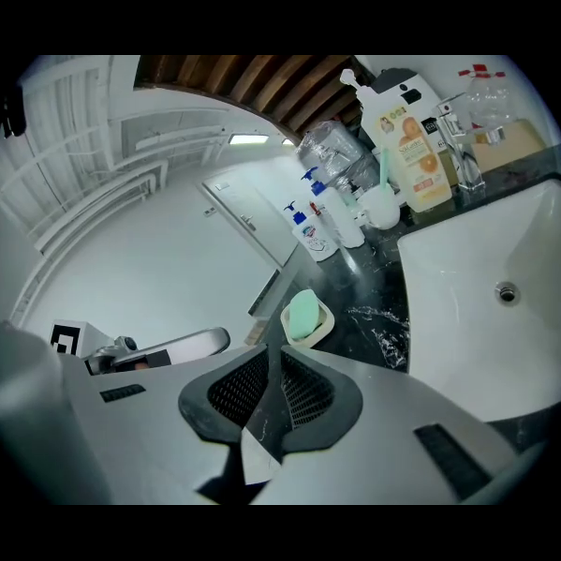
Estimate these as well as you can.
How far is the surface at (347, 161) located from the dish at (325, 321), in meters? 1.26 metres
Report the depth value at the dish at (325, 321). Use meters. 0.18 metres
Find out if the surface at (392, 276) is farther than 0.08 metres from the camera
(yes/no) yes
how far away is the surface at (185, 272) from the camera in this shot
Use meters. 1.52 metres
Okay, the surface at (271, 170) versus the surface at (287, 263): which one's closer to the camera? the surface at (287, 263)
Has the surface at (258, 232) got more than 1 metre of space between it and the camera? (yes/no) yes
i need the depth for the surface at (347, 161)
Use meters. 0.84 metres
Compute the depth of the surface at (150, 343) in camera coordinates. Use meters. 1.13 metres
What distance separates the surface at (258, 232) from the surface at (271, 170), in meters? 1.97 metres
